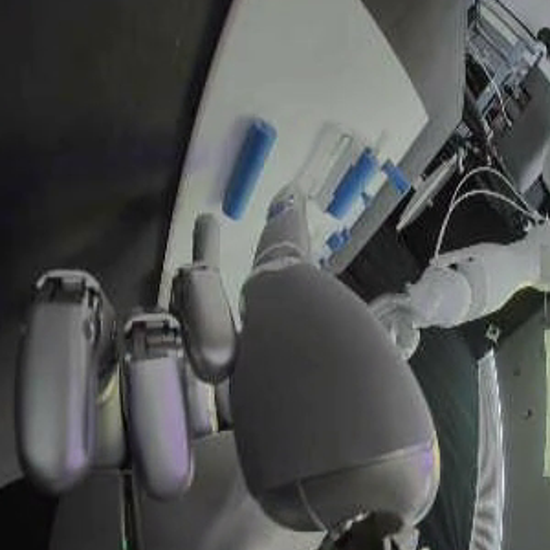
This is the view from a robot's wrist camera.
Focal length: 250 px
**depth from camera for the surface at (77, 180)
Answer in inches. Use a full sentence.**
The surface at (77, 180) lies at roughly 3.1 in from the camera.

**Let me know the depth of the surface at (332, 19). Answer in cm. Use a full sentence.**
Relative to the camera, the surface at (332, 19) sits at a depth of 10.4 cm.

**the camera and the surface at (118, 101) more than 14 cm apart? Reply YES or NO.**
NO

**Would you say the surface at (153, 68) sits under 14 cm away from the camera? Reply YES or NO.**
YES

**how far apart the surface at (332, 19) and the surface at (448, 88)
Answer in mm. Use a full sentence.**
The real-world distance between the surface at (332, 19) and the surface at (448, 88) is approximately 348 mm.

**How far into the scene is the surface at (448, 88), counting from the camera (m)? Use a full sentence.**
Relative to the camera, the surface at (448, 88) sits at a depth of 0.305 m.

